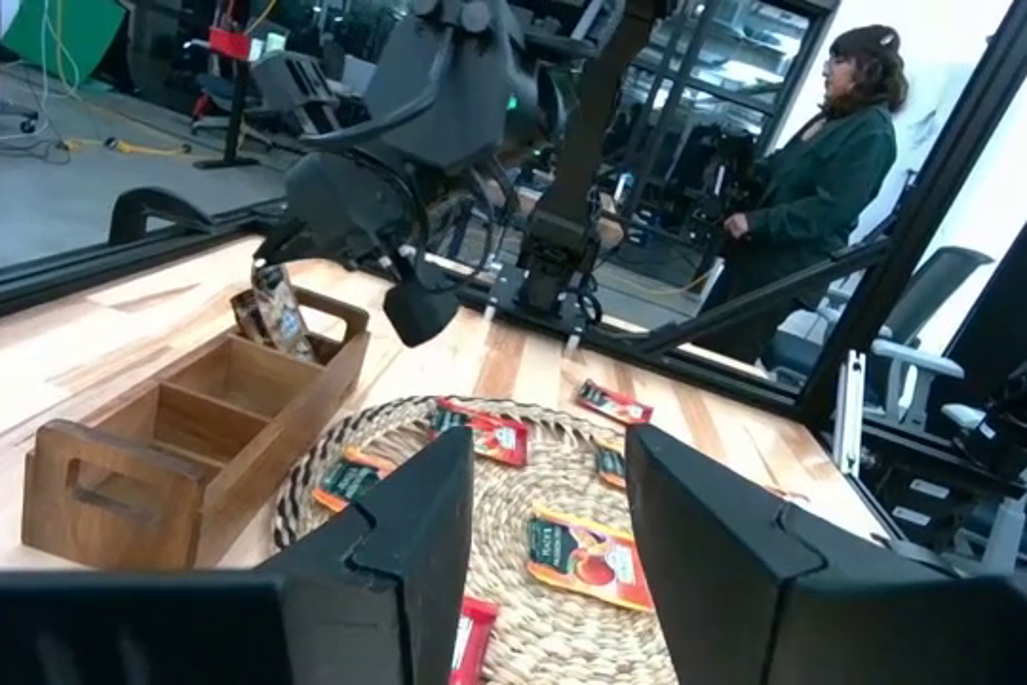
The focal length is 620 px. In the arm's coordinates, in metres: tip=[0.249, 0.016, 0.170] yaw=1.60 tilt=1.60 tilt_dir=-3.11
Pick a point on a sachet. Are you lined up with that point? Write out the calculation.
Sachet: at (276, 314)
Going straight down, the gripper lands: below the picture
Gap right in the picture ≈ -0.131 m
Gap up in the picture ≈ 0.299 m
Picture right, in the arm's axes = (cos(yaw), sin(yaw)) = (cos(1.60), sin(1.60)) = (-0.029, 1.000)
Picture up, in the arm's axes = (-sin(yaw), cos(yaw)) = (-1.000, -0.029)
Move = gap right × picture right + gap up × picture up = -0.131 × (-0.029, 1.000) + 0.299 × (-1.000, -0.029) = (-0.295, -0.140) m
Goal = tip + move = (0.249, 0.016) + (-0.295, -0.140) = (-0.046, -0.124) m
Length of the move = √((-0.295)² + (-0.140)²) = 0.327 m
Lined up (within 0.02 m)? 0.327 ≥ 0.02, so no
